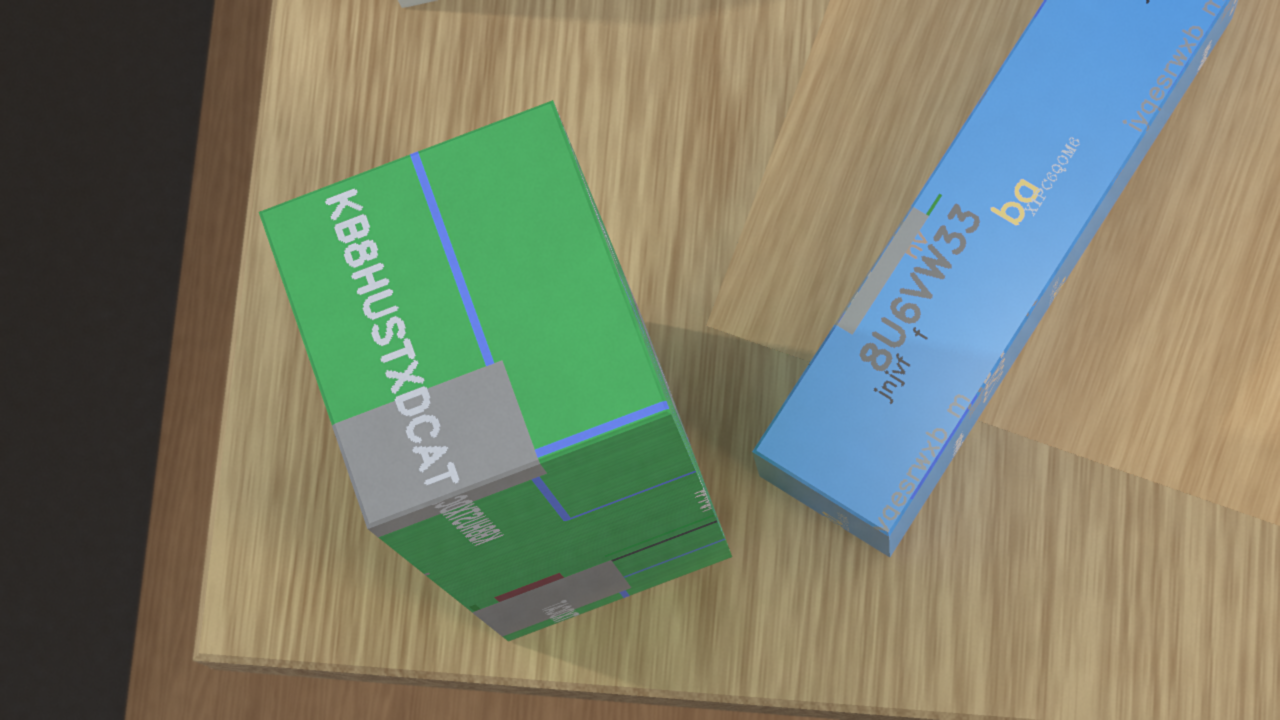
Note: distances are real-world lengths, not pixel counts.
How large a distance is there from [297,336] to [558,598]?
0.392ft

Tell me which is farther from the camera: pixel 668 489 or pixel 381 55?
pixel 381 55

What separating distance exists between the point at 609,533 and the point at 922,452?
0.333 ft

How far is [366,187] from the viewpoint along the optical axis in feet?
1.855

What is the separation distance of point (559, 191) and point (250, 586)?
23.7cm

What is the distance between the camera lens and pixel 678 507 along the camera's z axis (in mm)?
648

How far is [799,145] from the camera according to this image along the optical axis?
2.524 ft

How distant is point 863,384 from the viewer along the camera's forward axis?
71.3cm

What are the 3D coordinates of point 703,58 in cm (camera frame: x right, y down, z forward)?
(1.8, -8.6, 77.8)

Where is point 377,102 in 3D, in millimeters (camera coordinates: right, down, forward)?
(-75, -74, 784)

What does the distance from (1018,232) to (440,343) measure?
0.707ft

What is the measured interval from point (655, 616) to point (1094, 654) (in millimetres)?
119

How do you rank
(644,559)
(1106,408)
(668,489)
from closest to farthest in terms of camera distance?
(668,489), (644,559), (1106,408)

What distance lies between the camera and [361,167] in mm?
780

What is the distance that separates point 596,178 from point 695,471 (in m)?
0.178

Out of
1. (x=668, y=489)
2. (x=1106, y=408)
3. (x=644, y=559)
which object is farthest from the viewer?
(x=1106, y=408)

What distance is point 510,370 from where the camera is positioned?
55.4 cm

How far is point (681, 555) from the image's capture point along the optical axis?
0.714m

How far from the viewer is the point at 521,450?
1.806ft

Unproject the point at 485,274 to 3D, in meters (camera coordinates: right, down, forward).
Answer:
(-0.032, -0.017, 0.559)

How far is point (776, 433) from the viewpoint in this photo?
71.3 centimetres

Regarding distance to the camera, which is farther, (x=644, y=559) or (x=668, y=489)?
(x=644, y=559)
